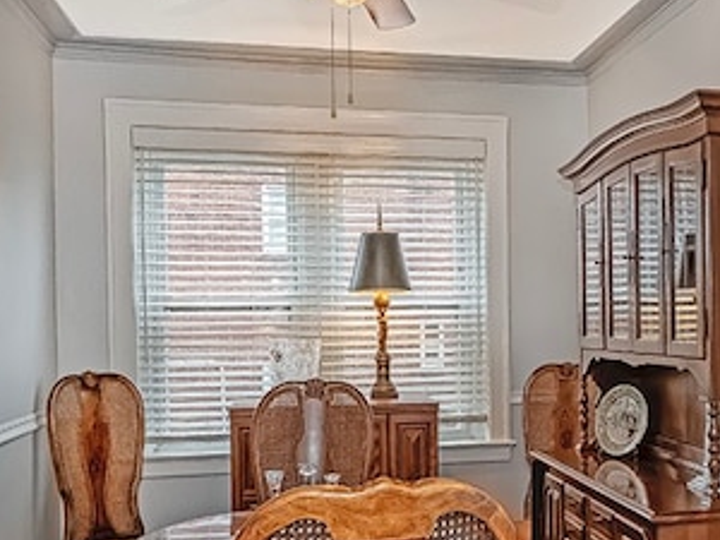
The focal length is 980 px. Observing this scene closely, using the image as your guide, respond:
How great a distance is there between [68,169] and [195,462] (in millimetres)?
1462

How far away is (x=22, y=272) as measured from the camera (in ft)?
13.5

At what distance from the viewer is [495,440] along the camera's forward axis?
4898mm

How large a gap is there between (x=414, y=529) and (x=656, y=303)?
6.58 feet

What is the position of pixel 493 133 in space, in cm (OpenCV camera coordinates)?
(68, -69, 500)

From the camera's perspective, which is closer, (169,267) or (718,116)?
(718,116)

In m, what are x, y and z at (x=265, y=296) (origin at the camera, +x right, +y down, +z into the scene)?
(-0.44, 0.13, 4.86)

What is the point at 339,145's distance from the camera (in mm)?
4920

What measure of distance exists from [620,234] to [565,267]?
154cm

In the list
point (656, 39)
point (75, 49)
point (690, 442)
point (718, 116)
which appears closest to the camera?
point (718, 116)

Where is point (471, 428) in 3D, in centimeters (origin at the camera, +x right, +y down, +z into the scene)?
(57, 81, 495)

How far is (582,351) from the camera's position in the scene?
13.0 feet

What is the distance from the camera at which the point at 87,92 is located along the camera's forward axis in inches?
189

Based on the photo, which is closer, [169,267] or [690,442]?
[690,442]

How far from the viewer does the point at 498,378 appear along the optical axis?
16.2 ft

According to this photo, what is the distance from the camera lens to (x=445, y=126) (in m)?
4.96

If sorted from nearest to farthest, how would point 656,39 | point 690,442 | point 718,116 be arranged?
point 718,116
point 690,442
point 656,39

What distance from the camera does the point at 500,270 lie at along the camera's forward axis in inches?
196

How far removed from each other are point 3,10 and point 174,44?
97cm

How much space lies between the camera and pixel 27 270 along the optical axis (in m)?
4.20

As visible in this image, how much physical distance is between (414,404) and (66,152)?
6.42 feet

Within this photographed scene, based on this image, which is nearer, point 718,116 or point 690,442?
point 718,116

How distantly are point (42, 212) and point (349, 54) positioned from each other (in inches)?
61.3
